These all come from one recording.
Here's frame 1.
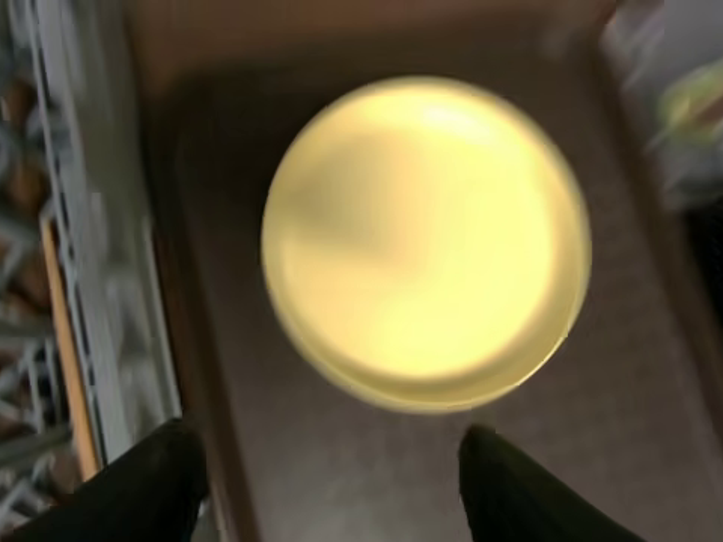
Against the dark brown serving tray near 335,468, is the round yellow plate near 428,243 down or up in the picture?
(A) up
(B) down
(A)
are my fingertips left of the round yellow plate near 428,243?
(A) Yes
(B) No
(A)
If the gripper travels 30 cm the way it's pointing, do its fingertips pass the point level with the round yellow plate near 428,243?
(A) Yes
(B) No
(A)
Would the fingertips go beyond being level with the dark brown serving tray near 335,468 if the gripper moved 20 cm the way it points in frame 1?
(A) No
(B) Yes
(B)
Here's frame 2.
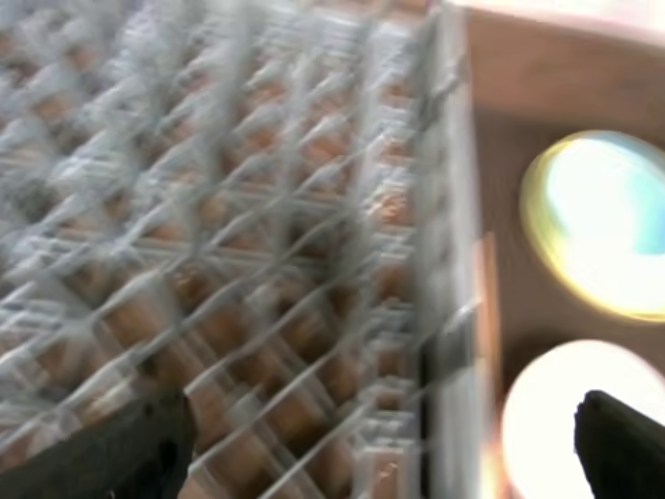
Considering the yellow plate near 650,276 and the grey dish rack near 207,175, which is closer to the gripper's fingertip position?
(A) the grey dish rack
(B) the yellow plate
(A)
